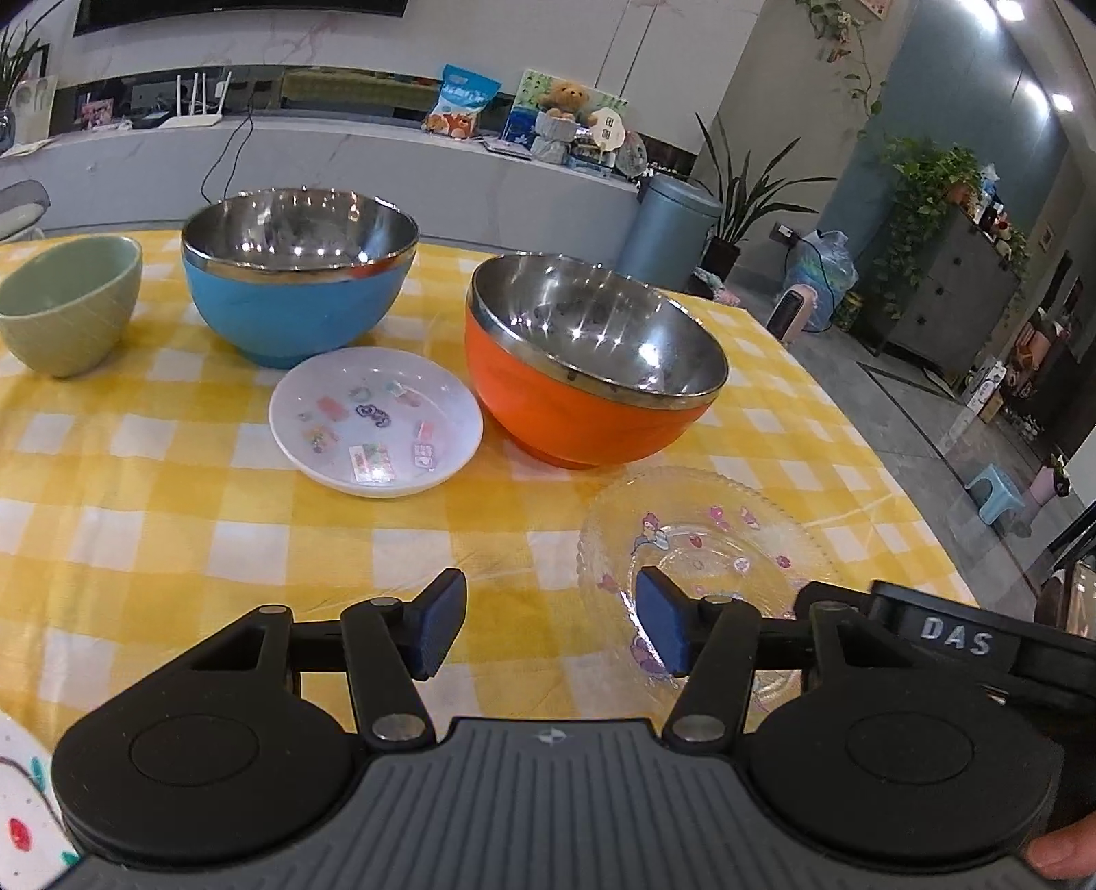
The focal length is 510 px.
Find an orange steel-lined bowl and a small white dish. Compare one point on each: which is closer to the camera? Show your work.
Orange steel-lined bowl: at (614, 363), depth ≈ 25.2 cm
Small white dish: at (370, 422), depth ≈ 21.7 cm
Compare the depths: 21.7 < 25.2
Closer: small white dish
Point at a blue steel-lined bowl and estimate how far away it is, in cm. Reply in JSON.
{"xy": [291, 273], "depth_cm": 17.2}
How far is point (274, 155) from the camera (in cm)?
106.3
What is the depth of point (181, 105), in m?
0.96
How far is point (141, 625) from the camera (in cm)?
11.9
